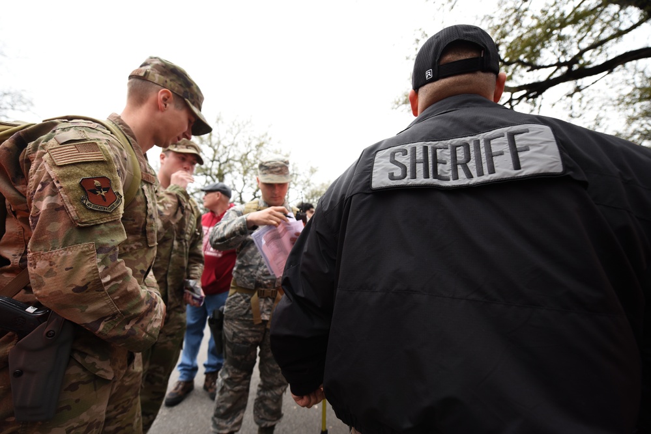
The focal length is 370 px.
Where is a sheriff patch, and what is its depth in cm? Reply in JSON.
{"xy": [470, 159], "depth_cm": 59.3}
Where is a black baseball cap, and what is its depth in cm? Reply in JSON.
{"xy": [456, 67], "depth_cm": 70.9}
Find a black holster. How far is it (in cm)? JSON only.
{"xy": [40, 369], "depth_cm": 67.4}
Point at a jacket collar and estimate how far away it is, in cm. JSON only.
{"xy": [454, 105], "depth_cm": 68.4}
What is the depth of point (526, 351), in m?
0.503
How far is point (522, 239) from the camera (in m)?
0.536
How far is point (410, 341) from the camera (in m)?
0.560
